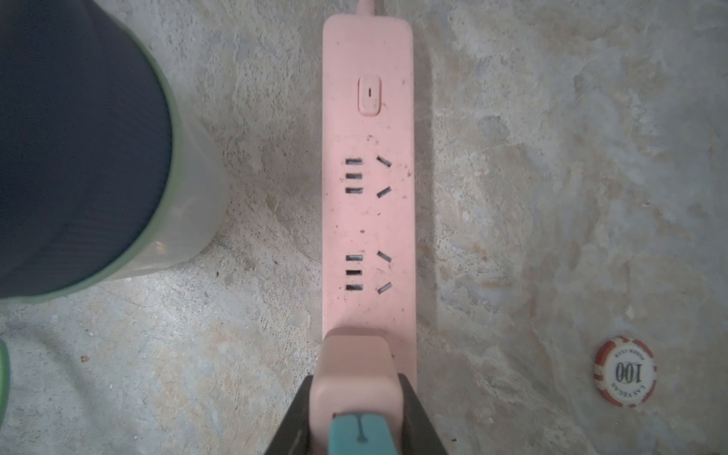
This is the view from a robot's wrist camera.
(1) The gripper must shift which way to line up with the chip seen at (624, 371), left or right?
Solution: right
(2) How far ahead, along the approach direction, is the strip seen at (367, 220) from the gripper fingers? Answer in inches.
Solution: around 2.0 in
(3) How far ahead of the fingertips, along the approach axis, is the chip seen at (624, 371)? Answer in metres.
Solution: around 0.048 m
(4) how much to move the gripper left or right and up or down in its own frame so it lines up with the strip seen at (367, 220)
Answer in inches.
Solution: 0.2 in to the right, 1.6 in up
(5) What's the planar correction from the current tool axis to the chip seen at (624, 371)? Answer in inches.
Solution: 6.7 in to the right, 2.0 in down
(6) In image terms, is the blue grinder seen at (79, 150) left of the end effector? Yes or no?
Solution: yes
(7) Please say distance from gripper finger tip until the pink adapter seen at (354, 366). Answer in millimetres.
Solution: around 23 mm
